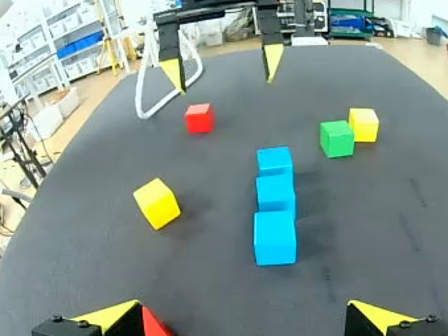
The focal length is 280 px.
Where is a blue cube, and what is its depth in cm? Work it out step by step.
Position in the image: (274, 226)
Endpoints: (275, 210), (275, 265)
Span in the image = 265 - 210 = 55 px
True span: about 4.1 cm
Depth = focal length * true span / span in the image = 280 * 4.1 / 55 = 20.9 cm
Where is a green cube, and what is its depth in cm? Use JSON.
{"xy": [335, 134], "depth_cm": 27.9}
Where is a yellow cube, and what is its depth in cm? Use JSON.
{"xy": [156, 200], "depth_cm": 23.9}
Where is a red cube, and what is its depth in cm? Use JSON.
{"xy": [200, 114], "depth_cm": 34.6}
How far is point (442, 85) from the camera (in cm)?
213.7
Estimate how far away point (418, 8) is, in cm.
315.1
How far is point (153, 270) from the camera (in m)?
0.22
